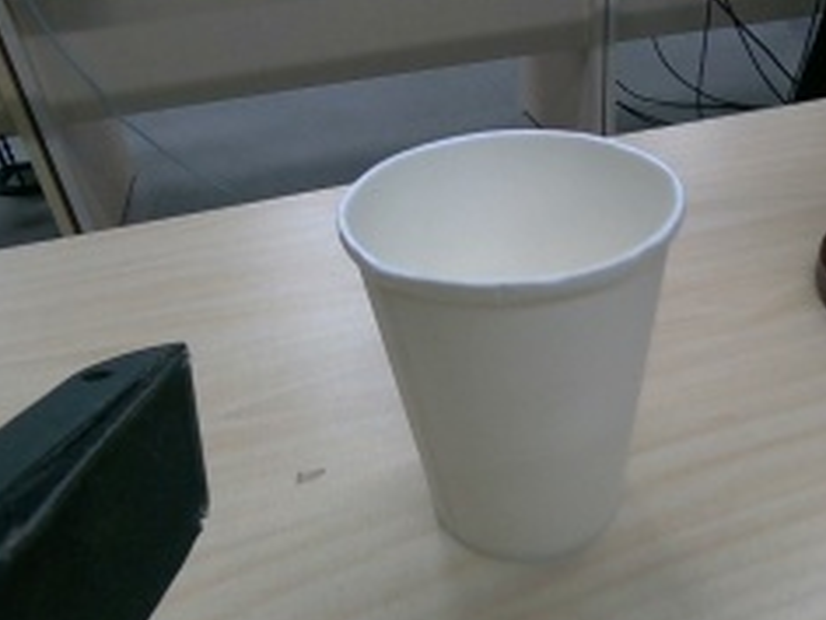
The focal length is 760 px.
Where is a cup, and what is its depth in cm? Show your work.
Location: (509, 225)
Opposite edges: (441, 526), (529, 132)
Span in the image = √((529 − 441)² + (526 − 132)²) = 404 px
Actual span ≈ 10.3 cm
Depth = focal length × actual span ÷ span in the image = 760 × 10.3 ÷ 404 = 19.4 cm
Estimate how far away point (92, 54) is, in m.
1.35
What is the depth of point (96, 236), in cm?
35.3
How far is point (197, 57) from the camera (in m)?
1.41
